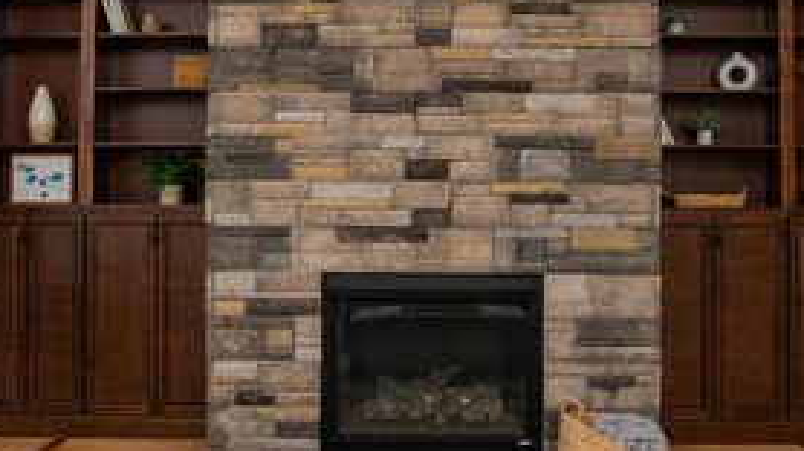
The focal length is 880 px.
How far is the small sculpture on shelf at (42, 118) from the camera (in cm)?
455.1
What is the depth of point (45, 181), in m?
4.602
